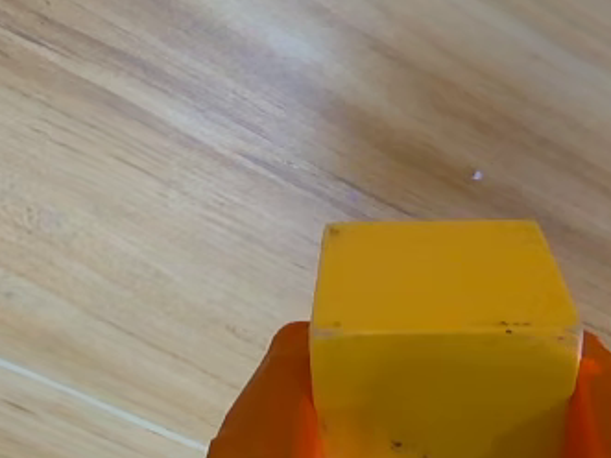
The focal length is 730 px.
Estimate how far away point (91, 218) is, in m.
0.202
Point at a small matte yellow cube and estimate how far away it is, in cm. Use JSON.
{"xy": [445, 320], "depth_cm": 11.1}
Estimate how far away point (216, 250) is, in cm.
20.8
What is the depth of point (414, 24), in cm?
18.1
